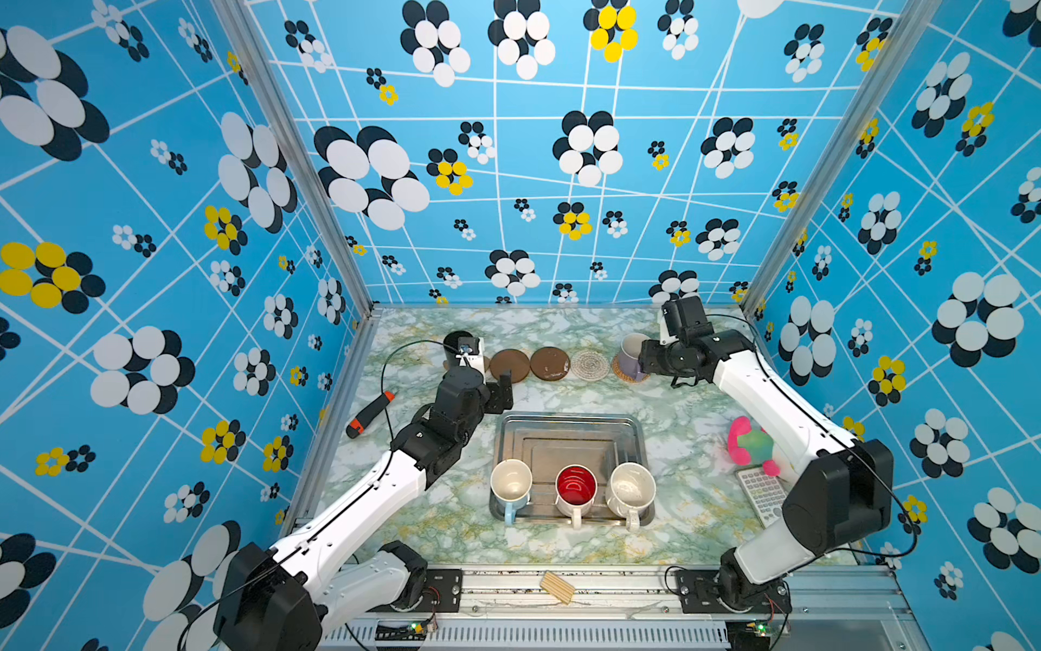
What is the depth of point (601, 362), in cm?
109.0
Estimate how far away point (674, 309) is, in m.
0.685
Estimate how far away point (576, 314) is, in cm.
121.1
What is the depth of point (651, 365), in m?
0.778
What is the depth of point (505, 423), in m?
0.978
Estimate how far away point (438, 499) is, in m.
0.869
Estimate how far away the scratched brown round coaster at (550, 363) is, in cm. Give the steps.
Opposite edges: (530, 363), (570, 363)
Real size ≈ 10.7 cm
Size in pixels = 570 − 530 = 40 px
Focal length ≈ 400 px
Distance from the camera = focal length × real size ÷ size in pixels = 400 × 10.7 ÷ 40 = 107.0 cm
